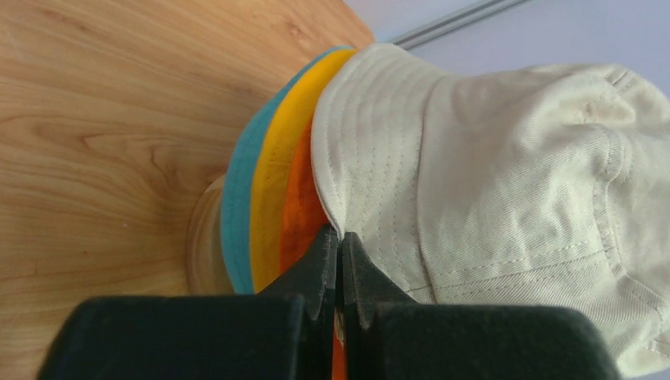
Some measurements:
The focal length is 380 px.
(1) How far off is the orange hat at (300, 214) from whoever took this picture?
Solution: 5.5 inches
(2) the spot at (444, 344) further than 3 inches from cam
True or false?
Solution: false
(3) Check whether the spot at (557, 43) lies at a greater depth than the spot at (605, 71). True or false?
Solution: true
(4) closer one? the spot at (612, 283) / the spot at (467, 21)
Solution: the spot at (612, 283)
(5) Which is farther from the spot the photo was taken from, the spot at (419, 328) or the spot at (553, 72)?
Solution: the spot at (553, 72)
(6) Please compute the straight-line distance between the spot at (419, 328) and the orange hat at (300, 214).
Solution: 4.3 inches
